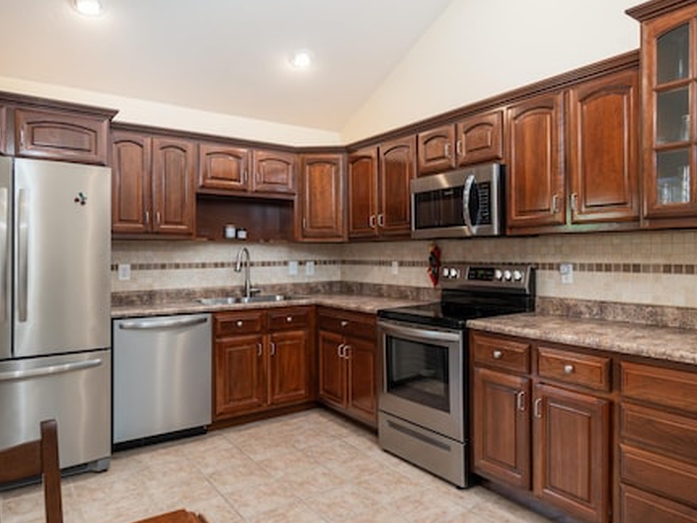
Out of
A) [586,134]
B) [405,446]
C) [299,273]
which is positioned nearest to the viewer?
[586,134]

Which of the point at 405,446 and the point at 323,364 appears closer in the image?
the point at 405,446

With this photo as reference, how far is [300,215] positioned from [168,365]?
64.3 inches

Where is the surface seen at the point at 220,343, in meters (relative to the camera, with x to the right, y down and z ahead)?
(-0.92, 0.60, 3.88)

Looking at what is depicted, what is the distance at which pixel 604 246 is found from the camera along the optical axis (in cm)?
280

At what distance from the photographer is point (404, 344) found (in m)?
3.26

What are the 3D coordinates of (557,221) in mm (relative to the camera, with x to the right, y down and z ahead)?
(1126, -212, 2674)

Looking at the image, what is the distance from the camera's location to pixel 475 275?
3.51 metres

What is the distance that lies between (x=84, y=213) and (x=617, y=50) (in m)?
3.23

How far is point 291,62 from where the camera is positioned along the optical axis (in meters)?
4.11

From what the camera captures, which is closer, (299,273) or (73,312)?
(73,312)

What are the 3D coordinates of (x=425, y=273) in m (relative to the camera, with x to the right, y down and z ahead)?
(0.63, 0.10, 4.13)

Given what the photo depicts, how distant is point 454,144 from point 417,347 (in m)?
1.34

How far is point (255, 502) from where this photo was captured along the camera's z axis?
9.28 feet

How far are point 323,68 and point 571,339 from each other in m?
3.02

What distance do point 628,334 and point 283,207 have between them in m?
3.30

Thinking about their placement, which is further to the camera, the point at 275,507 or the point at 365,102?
the point at 365,102

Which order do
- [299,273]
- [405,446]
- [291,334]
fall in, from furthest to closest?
[299,273] → [291,334] → [405,446]

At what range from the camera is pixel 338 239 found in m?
4.51

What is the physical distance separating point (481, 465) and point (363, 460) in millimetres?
860

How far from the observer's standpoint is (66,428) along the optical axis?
10.6 feet

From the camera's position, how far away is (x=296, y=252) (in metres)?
4.92

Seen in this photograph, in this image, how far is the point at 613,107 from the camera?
240 cm
